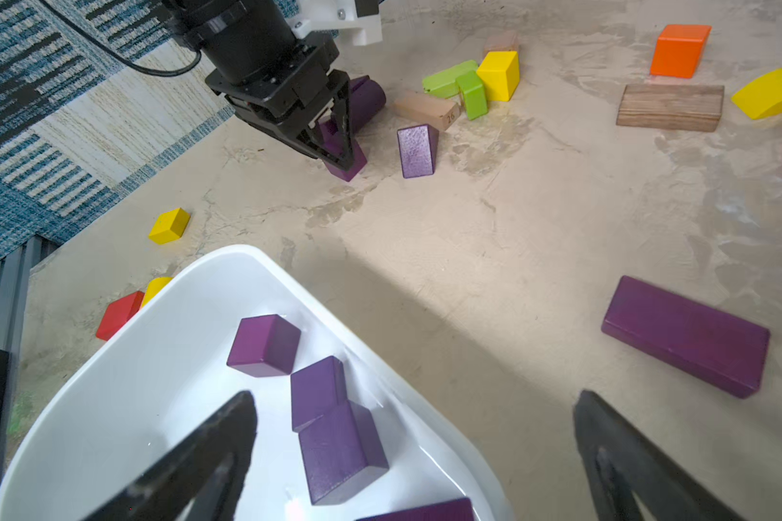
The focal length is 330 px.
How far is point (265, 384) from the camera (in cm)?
22.0
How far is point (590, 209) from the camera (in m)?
0.221
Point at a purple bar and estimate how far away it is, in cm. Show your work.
Position in the image: (317, 383)
Edges: (291, 404), (344, 380)
Apparent size = sqrt((344 - 291)^2 + (404 - 380)^2) = 58 px
Real size: about 3.3 cm
Distance = focal length * real size / apparent size = 330 * 3.3 / 58 = 18.8 cm
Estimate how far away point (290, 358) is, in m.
0.219
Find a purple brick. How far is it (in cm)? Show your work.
Position in the image: (696, 337)
Edges: (676, 367), (701, 304)
Apparent size = sqrt((701 - 676)^2 + (367 - 304)^2) = 68 px
Real size: about 3.1 cm
Distance = focal length * real size / apparent size = 330 * 3.1 / 68 = 15.0 cm
